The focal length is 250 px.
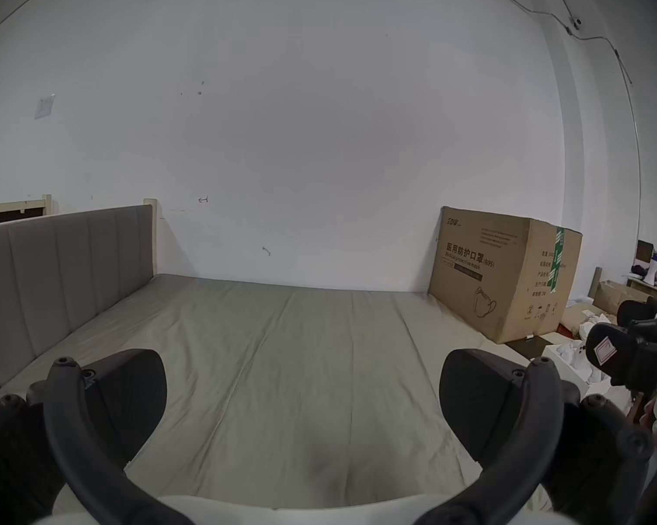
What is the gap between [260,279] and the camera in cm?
120.7

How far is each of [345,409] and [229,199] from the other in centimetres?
99.6

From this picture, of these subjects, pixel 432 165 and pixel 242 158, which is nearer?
pixel 242 158

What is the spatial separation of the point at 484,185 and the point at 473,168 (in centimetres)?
13.0

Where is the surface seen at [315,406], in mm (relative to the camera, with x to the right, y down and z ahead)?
(-21, 321, 493)

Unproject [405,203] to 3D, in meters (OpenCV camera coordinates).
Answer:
(0.411, -0.302, 1.239)

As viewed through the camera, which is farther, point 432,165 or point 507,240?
point 432,165

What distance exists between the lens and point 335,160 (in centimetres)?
111.9

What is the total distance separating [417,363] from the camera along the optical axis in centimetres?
69.5

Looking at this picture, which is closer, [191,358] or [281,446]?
[281,446]

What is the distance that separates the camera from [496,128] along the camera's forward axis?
3.980 feet

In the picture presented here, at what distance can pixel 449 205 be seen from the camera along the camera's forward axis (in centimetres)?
128.6

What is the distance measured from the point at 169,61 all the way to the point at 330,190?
1.140m

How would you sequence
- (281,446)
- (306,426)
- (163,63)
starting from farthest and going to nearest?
1. (163,63)
2. (306,426)
3. (281,446)

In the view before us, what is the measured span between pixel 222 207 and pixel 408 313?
3.238 ft

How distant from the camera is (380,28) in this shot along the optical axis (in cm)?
95.0

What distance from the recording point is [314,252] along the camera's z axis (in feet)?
4.001

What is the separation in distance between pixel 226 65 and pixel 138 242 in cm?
96.9

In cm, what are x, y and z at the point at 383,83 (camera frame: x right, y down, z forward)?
(31.5, -92.0, 104.7)

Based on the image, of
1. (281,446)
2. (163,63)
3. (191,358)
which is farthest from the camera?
(163,63)

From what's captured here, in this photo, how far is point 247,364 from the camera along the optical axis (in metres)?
0.597

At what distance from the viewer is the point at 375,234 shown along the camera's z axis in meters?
1.252

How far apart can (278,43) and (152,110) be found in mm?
747
